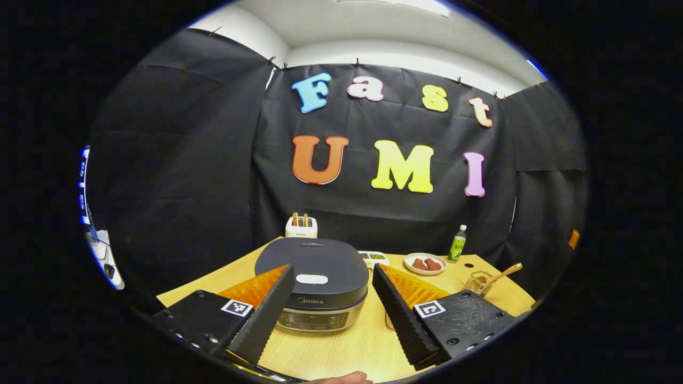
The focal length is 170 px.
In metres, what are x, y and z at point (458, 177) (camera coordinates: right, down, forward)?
(0.657, -0.110, 0.786)

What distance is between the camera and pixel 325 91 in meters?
0.869

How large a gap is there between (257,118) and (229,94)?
0.269m

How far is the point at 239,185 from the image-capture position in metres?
0.829

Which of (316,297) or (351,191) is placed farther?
(351,191)

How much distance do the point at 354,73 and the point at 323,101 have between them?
328 mm

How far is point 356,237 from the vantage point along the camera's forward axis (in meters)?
0.879

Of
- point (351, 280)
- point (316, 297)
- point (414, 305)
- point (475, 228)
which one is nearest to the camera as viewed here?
point (414, 305)

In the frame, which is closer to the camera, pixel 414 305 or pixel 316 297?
pixel 414 305

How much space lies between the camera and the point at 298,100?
34.90 inches

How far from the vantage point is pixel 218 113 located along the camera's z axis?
622 mm

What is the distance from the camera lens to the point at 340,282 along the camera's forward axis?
0.230 metres

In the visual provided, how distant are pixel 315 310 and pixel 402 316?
193 mm

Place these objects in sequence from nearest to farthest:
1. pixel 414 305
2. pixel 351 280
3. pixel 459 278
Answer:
pixel 414 305
pixel 351 280
pixel 459 278

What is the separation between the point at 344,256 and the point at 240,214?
2.587 ft

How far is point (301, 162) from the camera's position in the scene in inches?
35.11

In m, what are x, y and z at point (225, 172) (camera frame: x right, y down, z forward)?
(-0.614, -0.133, 0.746)

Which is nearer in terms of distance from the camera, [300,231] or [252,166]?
[300,231]

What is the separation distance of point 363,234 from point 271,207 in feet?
1.802

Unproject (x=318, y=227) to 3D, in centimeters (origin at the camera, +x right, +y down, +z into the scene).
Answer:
(-12.2, 20.1, 89.3)

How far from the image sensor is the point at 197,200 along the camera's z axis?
0.609 m

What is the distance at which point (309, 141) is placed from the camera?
0.887m

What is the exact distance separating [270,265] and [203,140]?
79.4 centimetres
